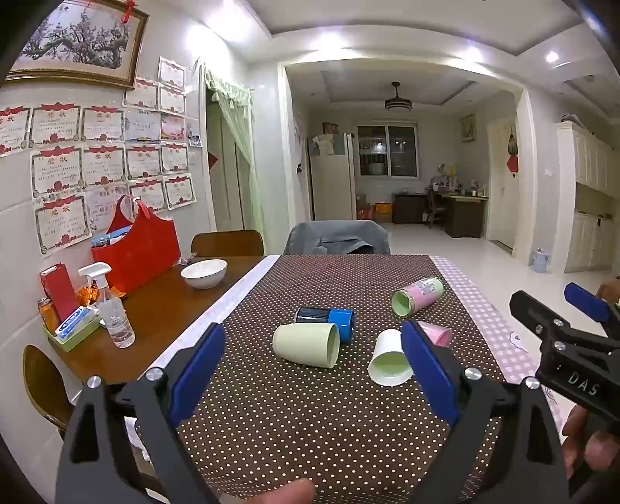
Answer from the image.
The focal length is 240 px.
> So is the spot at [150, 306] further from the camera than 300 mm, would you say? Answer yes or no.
yes
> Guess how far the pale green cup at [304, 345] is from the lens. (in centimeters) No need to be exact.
37
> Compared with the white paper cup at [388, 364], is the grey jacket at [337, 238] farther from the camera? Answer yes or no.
yes
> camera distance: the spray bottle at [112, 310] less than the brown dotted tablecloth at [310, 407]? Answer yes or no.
no
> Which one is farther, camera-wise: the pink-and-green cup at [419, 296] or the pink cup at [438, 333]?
pink-and-green cup
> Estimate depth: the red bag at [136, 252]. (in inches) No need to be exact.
30
